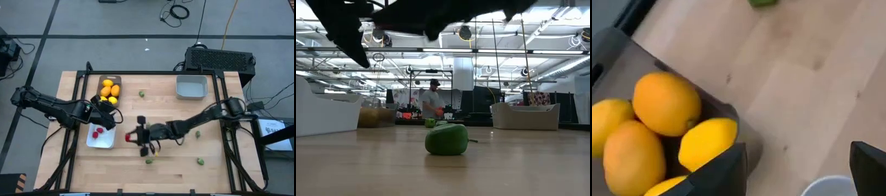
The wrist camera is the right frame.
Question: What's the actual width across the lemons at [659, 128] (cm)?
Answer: 6.8

